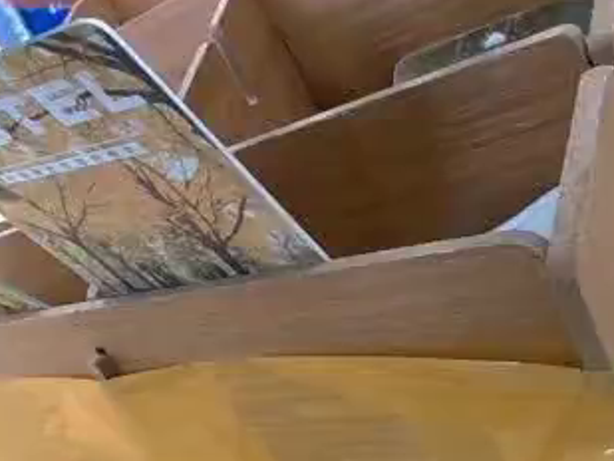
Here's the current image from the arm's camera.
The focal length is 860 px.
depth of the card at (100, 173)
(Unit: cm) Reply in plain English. The camera sees the card at (100, 173) at a depth of 13.2 centimeters.
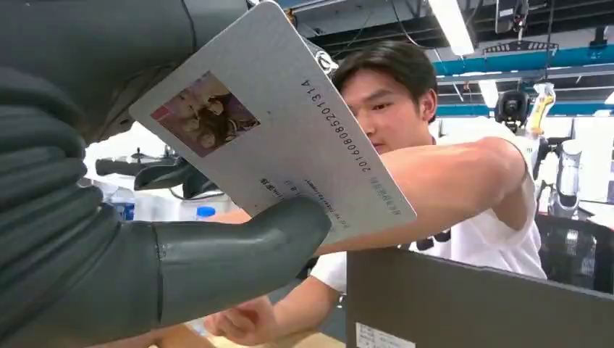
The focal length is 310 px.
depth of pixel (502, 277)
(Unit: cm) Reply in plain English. The camera sees pixel (502, 277) at a depth of 24.6 centimeters.
